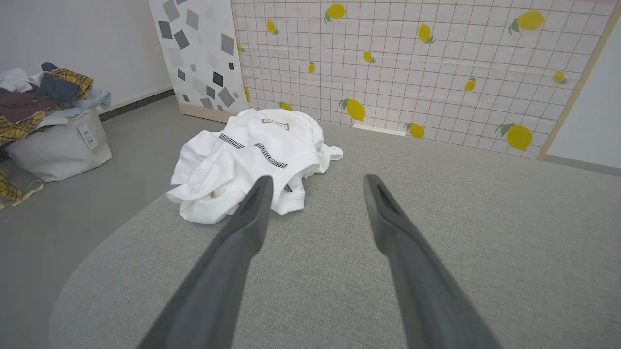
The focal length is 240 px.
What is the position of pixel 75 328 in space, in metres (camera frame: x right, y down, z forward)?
(-0.225, 0.158, 0.213)

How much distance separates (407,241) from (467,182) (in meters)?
0.328

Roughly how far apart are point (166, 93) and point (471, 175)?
2.036 meters

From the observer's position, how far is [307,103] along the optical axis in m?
1.098

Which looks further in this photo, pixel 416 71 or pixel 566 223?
pixel 416 71

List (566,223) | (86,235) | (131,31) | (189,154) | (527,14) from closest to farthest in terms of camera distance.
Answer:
(566,223) → (189,154) → (527,14) → (86,235) → (131,31)

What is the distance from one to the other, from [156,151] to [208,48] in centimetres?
57.8

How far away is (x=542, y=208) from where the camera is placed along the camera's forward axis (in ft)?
0.954

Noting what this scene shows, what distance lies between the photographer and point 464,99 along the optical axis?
830 millimetres

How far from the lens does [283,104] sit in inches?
45.05

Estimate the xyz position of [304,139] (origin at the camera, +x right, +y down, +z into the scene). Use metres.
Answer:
(-0.006, -0.035, 0.316)

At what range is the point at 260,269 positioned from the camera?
0.242 metres

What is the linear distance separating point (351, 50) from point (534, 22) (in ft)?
1.819

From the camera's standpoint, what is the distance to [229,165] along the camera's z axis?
0.282 metres

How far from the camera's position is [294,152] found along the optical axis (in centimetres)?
29.9

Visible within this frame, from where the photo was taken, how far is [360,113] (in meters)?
1.019

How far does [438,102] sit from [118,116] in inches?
75.10

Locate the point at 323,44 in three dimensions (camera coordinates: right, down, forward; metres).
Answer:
(0.057, -0.476, 0.931)

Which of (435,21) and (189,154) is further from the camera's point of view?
(435,21)

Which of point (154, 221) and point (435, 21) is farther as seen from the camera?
point (435, 21)

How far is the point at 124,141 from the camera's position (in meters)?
1.287

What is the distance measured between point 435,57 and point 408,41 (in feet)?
0.348

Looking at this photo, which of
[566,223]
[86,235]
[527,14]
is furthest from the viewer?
[86,235]
